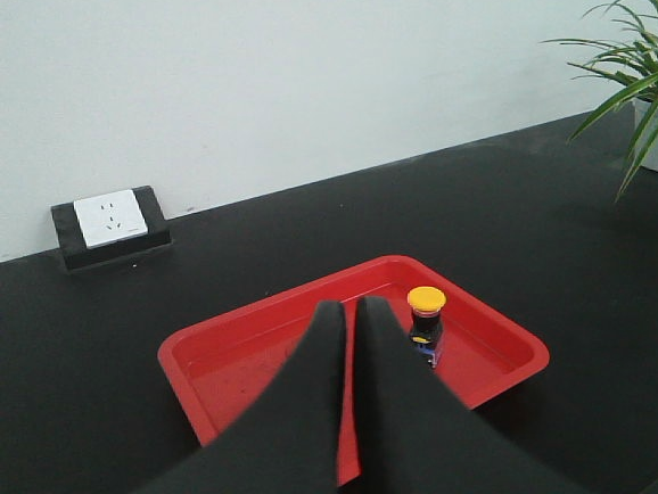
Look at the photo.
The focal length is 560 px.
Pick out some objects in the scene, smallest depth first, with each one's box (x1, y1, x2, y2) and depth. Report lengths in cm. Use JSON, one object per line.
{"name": "bottle with yellow cap", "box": [408, 286, 446, 368], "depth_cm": 56.4}
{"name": "red tray", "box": [158, 256, 549, 484], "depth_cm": 59.9}

